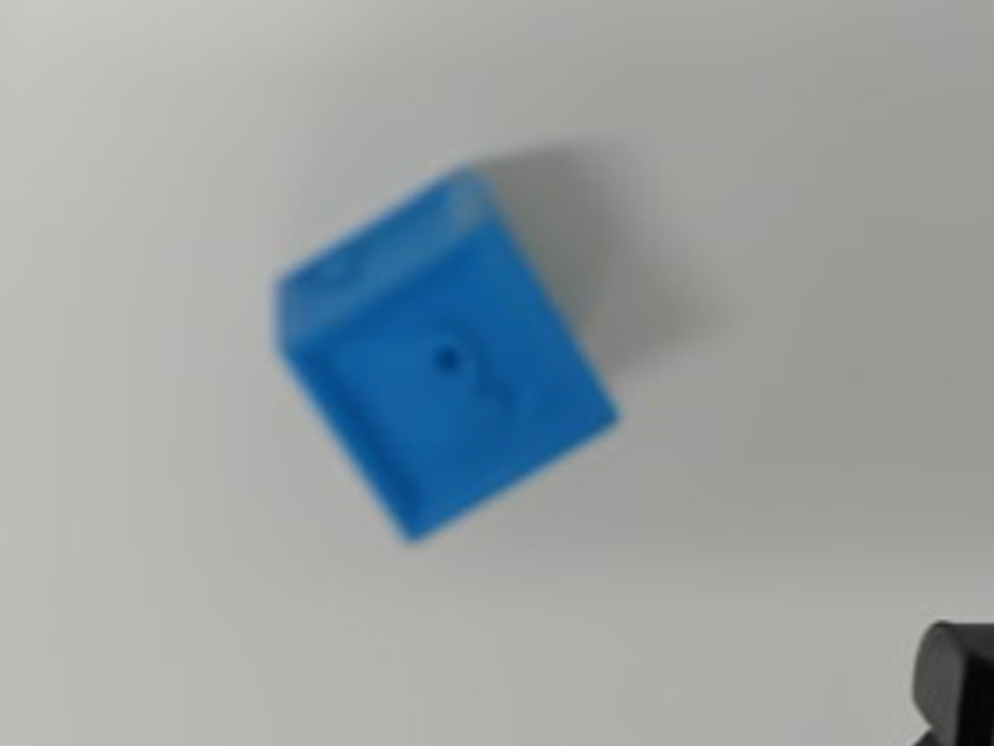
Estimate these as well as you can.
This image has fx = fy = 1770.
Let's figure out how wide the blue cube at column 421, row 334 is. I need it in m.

around 0.052 m

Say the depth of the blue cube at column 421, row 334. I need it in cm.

around 37.1 cm

